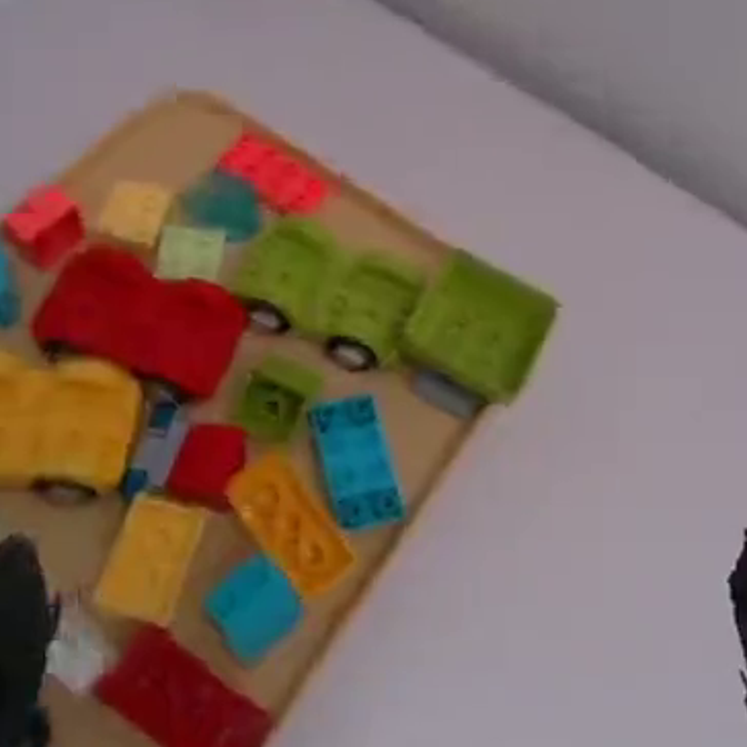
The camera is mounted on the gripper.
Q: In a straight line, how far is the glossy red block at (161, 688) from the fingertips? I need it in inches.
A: about 10.6 inches
